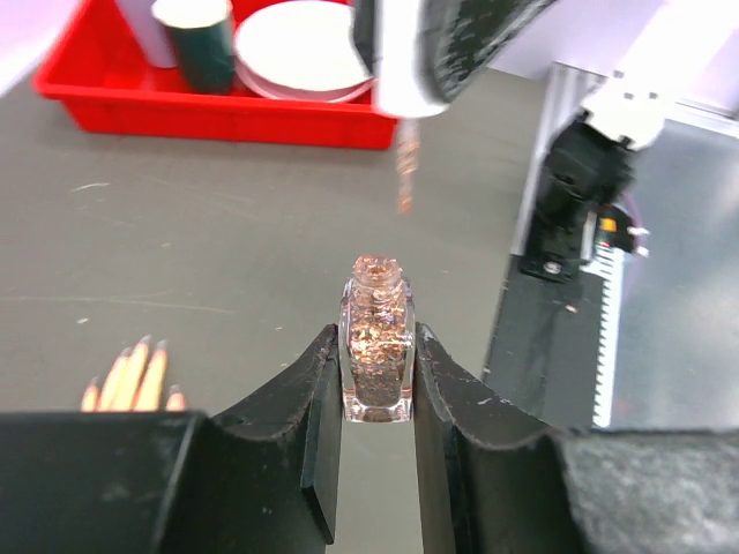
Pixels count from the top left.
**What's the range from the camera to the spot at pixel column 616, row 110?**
About 41.1 centimetres.

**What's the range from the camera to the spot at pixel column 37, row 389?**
About 41.9 centimetres.

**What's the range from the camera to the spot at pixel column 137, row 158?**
About 56.8 centimetres.

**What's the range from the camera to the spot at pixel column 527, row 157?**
About 61.8 centimetres.

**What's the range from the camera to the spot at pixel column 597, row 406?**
About 44.9 centimetres.

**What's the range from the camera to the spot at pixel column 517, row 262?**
About 53.1 centimetres.

